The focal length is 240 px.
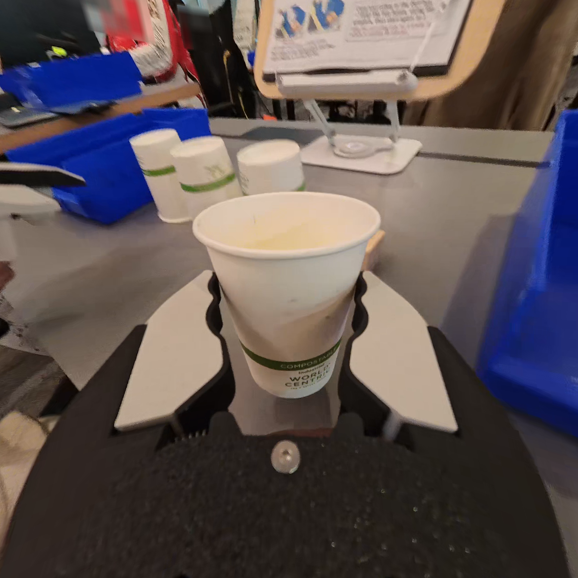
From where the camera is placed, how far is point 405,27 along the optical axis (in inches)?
11.95

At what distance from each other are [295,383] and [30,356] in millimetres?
1623

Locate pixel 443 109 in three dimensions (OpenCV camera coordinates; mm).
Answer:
(810, -941, 1273)

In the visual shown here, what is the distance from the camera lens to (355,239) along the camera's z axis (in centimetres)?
9.0

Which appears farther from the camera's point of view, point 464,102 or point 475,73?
point 464,102

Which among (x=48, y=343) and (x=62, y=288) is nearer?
(x=48, y=343)

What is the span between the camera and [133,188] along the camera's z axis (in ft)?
1.344

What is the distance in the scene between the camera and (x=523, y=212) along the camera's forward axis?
238 millimetres

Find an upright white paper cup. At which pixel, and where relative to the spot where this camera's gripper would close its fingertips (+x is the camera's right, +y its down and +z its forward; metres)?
(287, 281), offset (0.000, 0.007, -0.050)

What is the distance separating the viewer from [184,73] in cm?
109.9

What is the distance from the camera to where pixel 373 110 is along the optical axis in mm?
2263

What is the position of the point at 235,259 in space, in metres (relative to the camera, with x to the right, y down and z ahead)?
(-0.020, -0.011, 0.092)

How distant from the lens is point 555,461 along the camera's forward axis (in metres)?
0.141

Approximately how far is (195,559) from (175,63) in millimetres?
1446

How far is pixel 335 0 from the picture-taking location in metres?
0.333

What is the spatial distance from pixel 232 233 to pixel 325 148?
48.9 cm

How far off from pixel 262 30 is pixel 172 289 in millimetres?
458

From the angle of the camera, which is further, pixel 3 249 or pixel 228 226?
pixel 3 249
